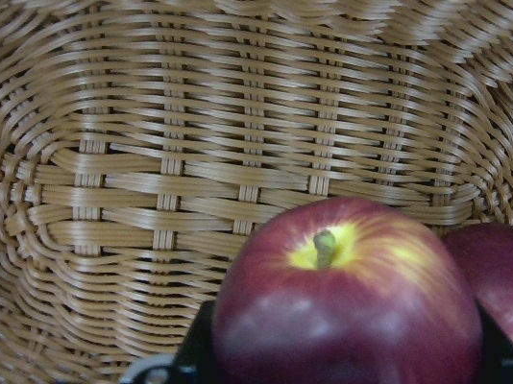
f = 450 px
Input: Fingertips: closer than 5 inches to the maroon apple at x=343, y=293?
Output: yes
